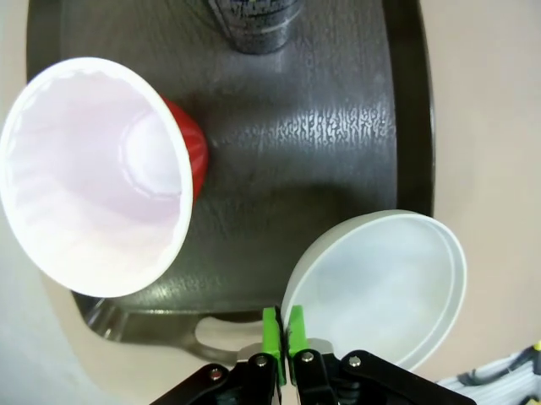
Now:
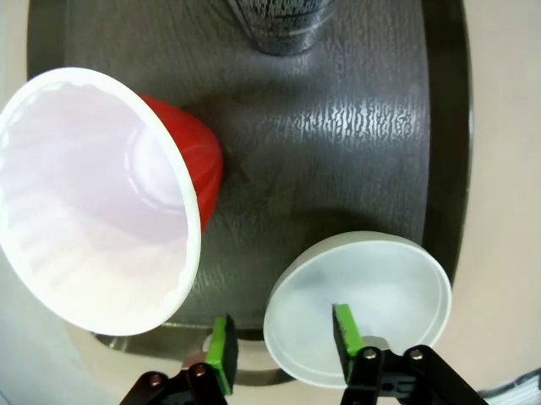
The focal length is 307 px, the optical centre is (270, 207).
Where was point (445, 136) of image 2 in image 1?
[408, 118]
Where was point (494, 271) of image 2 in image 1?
[470, 246]
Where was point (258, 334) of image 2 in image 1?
[247, 316]
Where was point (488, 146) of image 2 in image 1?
[452, 127]
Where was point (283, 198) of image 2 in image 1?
[264, 182]
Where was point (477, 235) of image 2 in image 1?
[449, 212]
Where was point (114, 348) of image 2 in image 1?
[109, 338]
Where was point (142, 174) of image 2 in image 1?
[134, 166]
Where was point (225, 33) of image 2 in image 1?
[207, 36]
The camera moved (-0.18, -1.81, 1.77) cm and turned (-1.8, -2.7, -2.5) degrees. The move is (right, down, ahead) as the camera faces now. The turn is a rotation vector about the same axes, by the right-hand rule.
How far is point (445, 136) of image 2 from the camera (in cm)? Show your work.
Same point in image 1: (408, 118)
Lens distortion: too large to triangulate
Depth ~ 16.5 cm
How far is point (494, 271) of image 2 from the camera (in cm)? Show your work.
Same point in image 1: (470, 246)
Lens distortion: too large to triangulate
Depth ~ 20.4 cm
